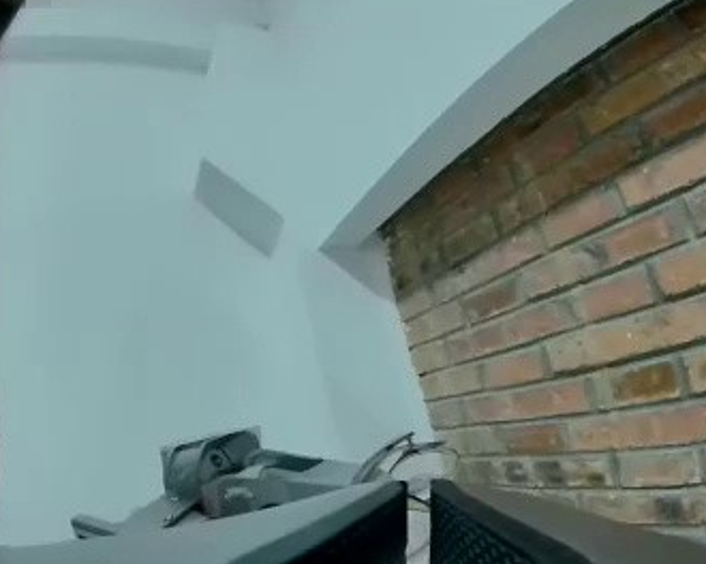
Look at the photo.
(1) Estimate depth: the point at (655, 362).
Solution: 26.7cm.
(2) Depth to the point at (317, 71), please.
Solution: 67.3cm.
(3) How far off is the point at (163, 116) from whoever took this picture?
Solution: 77.9cm.
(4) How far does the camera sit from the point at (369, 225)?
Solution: 65.4cm.
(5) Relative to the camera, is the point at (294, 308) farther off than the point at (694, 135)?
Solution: Yep.
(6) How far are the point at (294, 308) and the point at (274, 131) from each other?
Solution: 42.3cm.
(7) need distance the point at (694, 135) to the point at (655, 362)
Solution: 28.0cm.
